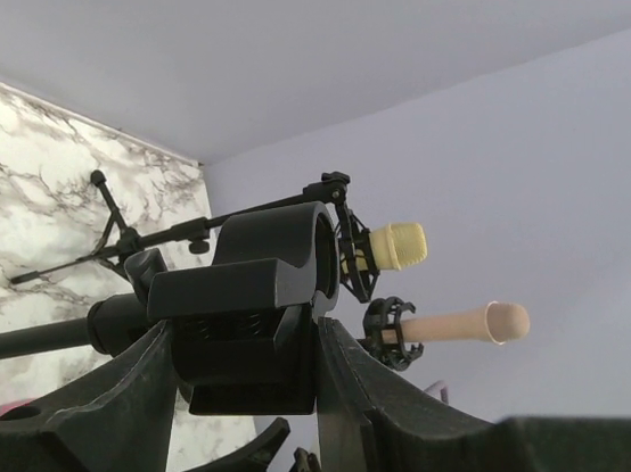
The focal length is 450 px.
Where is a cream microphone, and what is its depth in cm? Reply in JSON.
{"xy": [498, 323], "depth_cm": 50.3}
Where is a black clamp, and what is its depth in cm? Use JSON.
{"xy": [384, 312], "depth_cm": 61.3}
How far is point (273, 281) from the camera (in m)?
0.120
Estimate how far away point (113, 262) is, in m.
0.554
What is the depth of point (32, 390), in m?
0.413
